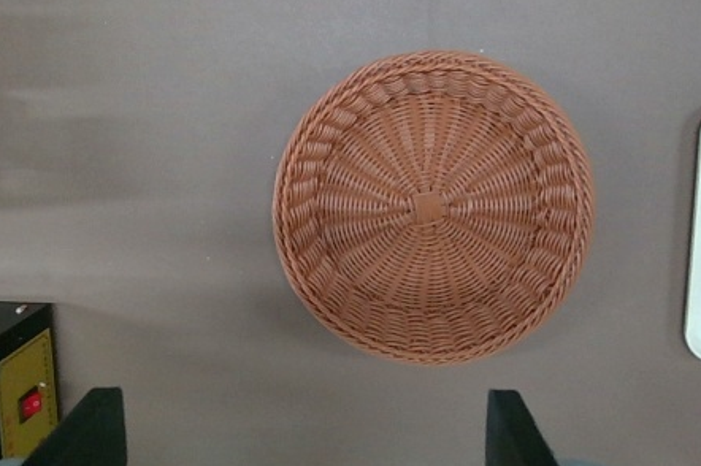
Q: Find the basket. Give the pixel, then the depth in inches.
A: (432, 206), 23.7 in
